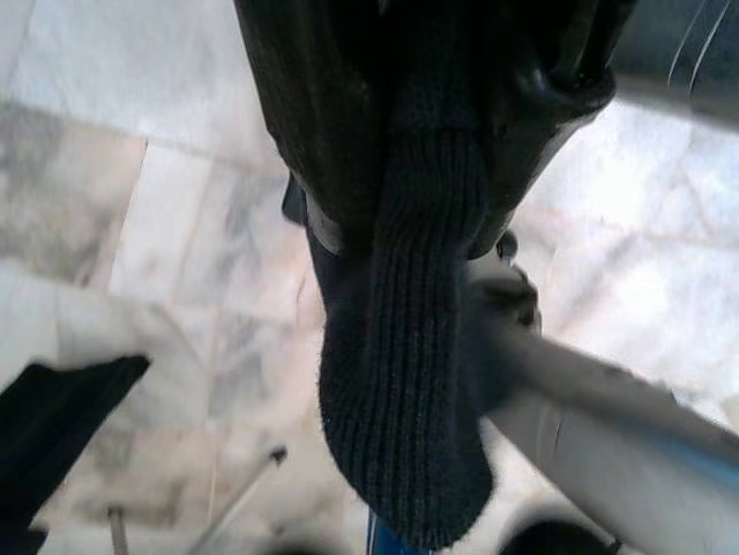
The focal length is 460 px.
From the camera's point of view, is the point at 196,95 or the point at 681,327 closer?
the point at 196,95

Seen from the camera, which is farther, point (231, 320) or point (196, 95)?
point (231, 320)

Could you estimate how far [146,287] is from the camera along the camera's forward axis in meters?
0.856

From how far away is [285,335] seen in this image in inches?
35.91

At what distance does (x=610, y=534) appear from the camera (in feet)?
0.878

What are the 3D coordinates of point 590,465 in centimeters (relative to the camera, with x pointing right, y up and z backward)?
(12.5, -10.2, -26.0)

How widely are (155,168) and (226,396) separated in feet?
1.528

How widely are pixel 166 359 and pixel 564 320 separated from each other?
0.777m

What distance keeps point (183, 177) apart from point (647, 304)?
86.9cm

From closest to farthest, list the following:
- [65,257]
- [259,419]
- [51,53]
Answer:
[51,53]
[65,257]
[259,419]

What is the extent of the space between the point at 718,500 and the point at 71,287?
96.8 centimetres

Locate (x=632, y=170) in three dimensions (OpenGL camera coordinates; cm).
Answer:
(43.7, 19.0, -76.8)

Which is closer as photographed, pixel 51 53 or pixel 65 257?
pixel 51 53

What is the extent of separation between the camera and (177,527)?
110.8 centimetres

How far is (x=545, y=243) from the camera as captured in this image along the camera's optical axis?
812 mm

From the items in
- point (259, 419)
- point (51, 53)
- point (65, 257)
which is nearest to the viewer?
point (51, 53)

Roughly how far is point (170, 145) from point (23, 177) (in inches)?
10.33

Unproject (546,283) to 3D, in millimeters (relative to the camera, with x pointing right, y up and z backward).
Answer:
(321, 1, -842)

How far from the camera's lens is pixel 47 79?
0.721 m

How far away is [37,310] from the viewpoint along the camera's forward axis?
34.34 inches

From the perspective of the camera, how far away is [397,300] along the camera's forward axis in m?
0.058

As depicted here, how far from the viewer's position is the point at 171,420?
0.980m

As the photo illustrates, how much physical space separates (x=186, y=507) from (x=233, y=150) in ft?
2.733
